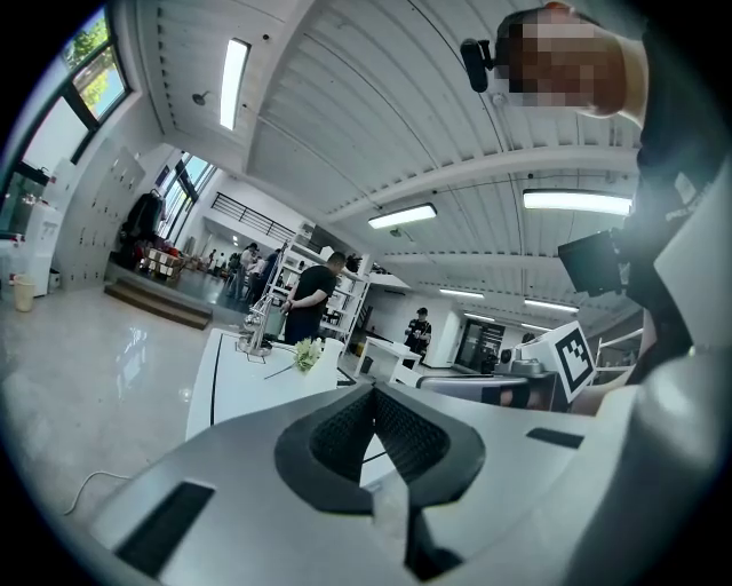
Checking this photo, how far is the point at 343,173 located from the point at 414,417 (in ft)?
9.14

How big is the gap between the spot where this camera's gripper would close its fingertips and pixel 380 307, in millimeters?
5535

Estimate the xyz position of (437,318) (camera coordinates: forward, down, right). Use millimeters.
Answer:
(5014, 727, 2115)

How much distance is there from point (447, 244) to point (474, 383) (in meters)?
3.30

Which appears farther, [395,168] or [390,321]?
[390,321]

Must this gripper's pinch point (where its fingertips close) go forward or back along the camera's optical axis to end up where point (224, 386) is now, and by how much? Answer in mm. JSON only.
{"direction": "forward", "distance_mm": 234}

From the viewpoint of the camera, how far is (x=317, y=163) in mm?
2070

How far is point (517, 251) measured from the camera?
224.6 cm

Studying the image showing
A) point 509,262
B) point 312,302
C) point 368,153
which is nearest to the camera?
point 312,302

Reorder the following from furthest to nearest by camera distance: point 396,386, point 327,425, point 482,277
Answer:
point 482,277 → point 396,386 → point 327,425

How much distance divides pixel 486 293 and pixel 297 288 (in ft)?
14.66

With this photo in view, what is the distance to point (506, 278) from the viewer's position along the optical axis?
3.15 metres

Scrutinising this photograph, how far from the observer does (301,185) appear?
268.9cm

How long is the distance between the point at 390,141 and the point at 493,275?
3.28 metres

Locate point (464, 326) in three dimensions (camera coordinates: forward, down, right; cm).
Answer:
(529.3, 106.9, 324.9)

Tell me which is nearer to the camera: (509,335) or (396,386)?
(396,386)

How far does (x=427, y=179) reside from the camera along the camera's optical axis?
5.579 ft

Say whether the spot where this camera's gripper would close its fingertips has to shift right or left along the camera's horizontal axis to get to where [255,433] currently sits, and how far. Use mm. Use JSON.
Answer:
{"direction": "left", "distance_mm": 59}

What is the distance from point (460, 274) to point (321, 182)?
3529 mm

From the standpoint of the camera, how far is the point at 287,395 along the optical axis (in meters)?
0.45

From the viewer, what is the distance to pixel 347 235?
3.92 m

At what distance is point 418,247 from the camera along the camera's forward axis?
11.530 feet

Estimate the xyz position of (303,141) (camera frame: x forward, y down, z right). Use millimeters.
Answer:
(1710, -1988, -831)

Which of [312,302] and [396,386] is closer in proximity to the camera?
[396,386]

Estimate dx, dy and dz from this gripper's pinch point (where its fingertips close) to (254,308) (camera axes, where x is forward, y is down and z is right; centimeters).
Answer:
(43.1, -0.6, -40.7)

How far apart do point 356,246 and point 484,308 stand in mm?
4389

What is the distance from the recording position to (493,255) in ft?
8.56
